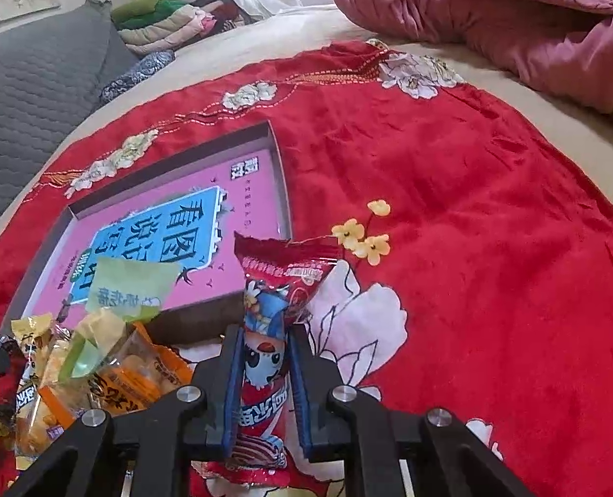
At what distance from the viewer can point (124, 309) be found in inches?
6.25

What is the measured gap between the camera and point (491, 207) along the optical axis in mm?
204

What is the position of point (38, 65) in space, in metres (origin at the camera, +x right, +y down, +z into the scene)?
(-0.979, -0.717, 0.689)

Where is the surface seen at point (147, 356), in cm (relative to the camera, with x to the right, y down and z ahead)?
(-8.7, 6.0, 15.0)

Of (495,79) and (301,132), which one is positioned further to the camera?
(495,79)

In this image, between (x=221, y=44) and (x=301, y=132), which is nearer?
(x=301, y=132)

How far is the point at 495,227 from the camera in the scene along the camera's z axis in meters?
0.185

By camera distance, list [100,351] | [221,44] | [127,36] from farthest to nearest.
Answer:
1. [127,36]
2. [221,44]
3. [100,351]

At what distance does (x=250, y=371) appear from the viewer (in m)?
0.105

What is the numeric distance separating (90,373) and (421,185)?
0.264 metres

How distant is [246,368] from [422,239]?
146 millimetres

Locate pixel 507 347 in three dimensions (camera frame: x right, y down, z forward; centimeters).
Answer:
(10.6, 5.0, 13.2)

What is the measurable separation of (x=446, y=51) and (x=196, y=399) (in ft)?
2.278

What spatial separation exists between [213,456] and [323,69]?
20.44 inches

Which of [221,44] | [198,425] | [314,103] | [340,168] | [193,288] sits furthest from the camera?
[221,44]

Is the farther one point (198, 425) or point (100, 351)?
point (100, 351)

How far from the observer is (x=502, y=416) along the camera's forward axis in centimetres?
11.0

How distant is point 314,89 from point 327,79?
0.162 feet

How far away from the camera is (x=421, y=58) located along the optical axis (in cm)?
39.2

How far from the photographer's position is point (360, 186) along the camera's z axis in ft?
0.805

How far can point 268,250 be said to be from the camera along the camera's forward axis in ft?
0.401

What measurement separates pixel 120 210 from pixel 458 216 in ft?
1.184

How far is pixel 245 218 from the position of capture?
0.254 metres
